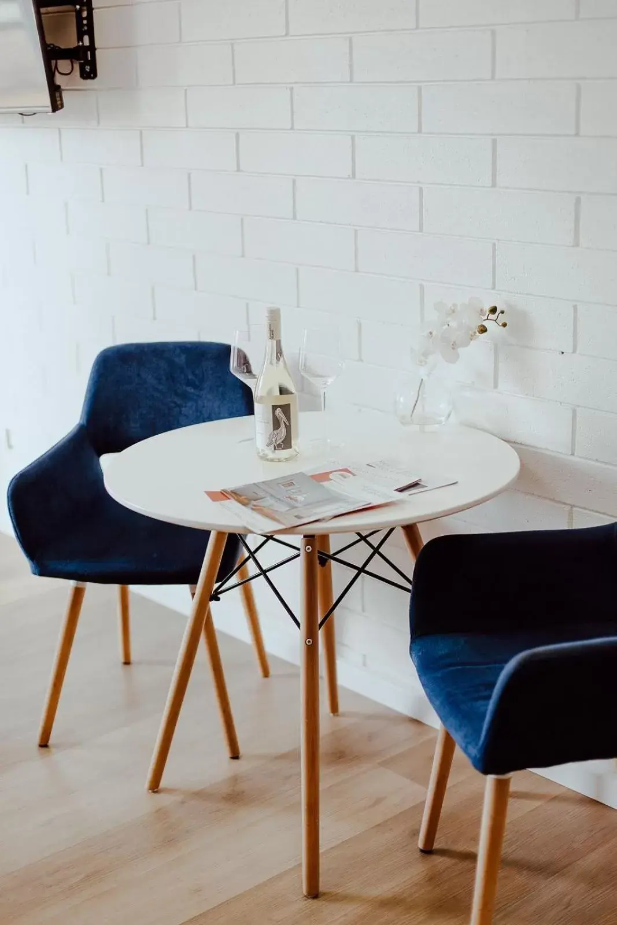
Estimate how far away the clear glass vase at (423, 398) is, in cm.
235.2
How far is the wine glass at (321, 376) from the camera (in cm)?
219.7
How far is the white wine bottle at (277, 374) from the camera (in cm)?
213.3
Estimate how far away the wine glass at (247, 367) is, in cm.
228.5
